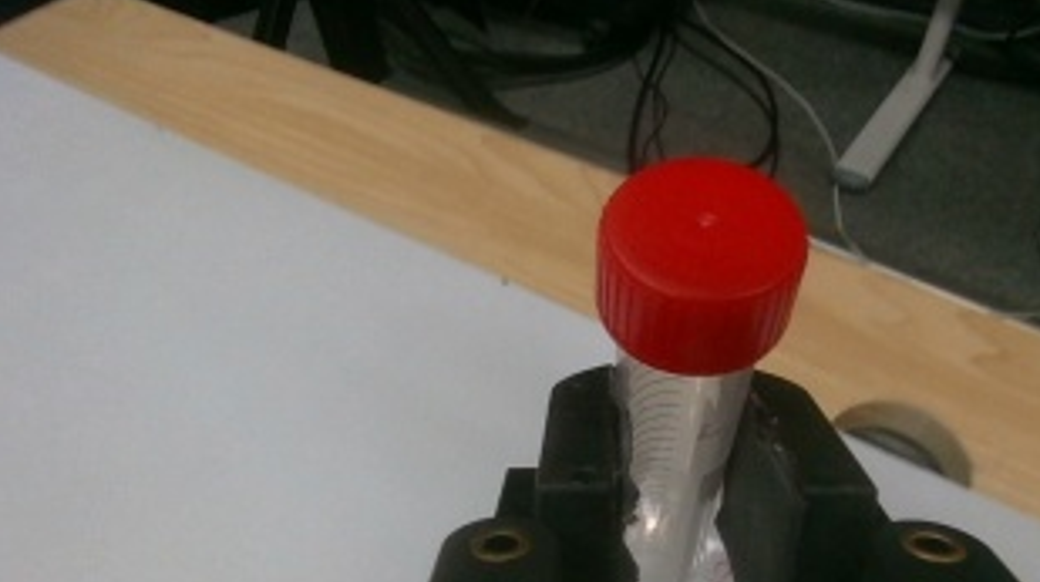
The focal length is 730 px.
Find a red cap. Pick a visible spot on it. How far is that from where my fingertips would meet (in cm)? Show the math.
Where the fingertips would meet: at (659, 435), depth ≈ 11.2 cm
Red cap: at (705, 250), depth ≈ 5.8 cm
Ahead = object depth − fingertip depth = 5.8 − 11.2 = -5.4 cm
Right of the fingertips ≈ -0.1 cm
Down from the fingertips ≈ -1.8 cm
Distance = √(ahead² + right² + down²) = √((-5.4)² + (-0.1)² + (-1.8)²) = 5.7 cm
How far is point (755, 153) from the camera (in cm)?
133.9
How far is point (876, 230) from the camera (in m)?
1.209
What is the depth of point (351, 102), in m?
0.384
